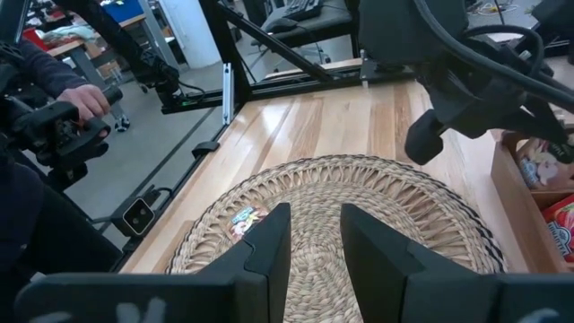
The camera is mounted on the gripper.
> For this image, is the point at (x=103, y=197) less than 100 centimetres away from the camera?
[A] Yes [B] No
B
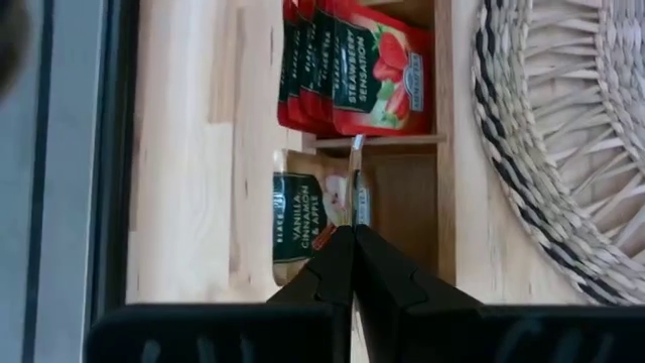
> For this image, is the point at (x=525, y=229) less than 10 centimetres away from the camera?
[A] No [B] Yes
A
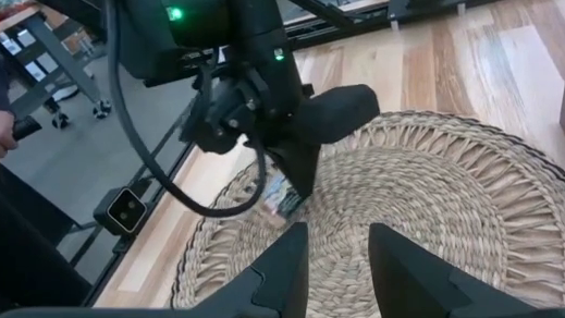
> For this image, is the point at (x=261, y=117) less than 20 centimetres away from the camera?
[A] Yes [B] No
B
